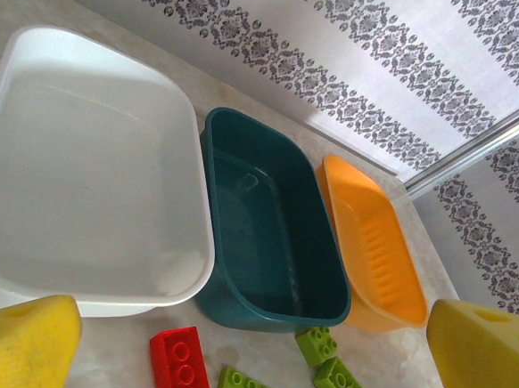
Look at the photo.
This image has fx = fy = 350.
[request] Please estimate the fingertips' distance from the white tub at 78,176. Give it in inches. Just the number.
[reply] 10
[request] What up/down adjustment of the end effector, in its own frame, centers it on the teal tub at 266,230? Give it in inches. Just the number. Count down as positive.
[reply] 6
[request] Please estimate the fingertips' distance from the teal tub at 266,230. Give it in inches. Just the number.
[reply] 13
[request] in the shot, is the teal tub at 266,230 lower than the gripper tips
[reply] no
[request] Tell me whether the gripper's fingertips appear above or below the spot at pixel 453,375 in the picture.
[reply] above
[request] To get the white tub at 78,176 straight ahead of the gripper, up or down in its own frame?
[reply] down
